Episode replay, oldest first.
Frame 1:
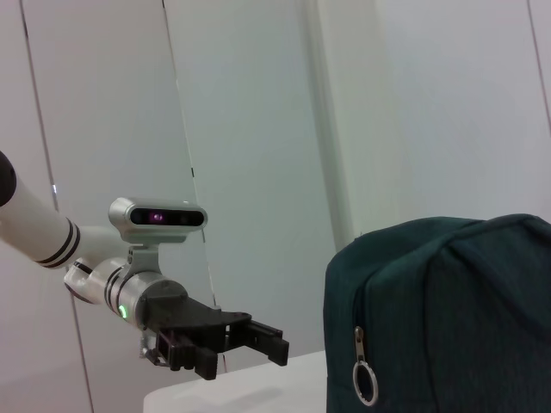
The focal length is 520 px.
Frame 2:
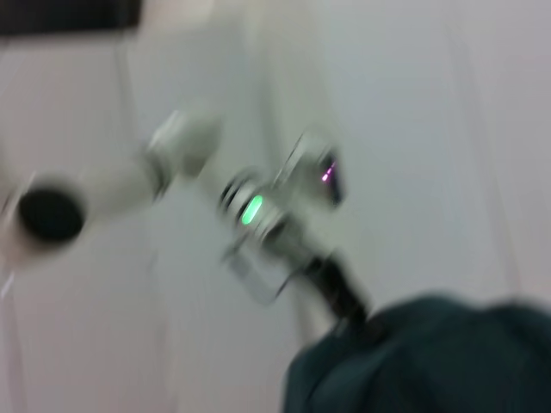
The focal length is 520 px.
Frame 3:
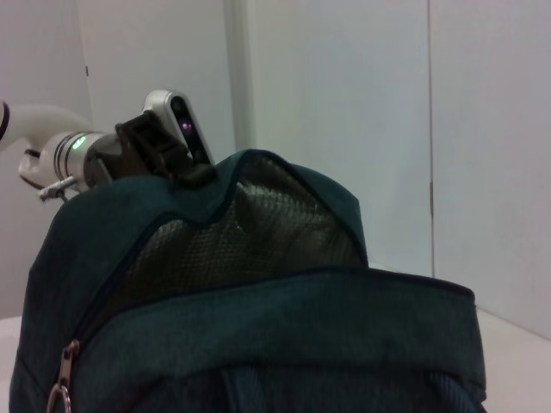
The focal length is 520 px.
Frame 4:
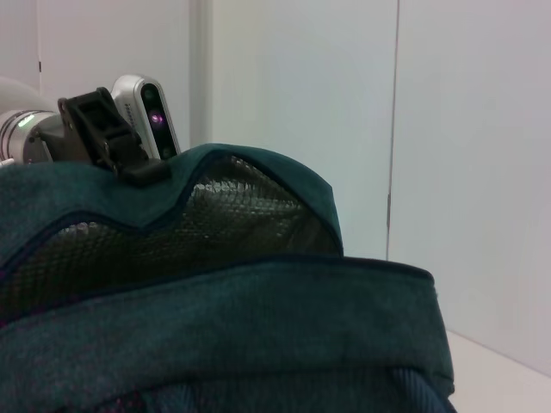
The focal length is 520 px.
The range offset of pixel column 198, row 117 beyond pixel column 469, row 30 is 2 feet.
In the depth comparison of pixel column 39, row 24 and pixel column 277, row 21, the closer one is pixel column 277, row 21.
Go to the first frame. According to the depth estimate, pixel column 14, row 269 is 5 feet from the camera.
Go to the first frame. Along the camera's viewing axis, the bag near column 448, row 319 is 1 foot out.
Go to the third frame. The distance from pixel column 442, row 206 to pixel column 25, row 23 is 3 feet.
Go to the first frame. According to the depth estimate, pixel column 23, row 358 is 5 feet from the camera.
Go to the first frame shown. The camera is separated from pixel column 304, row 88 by 4 feet.
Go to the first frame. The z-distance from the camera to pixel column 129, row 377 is 5 feet.
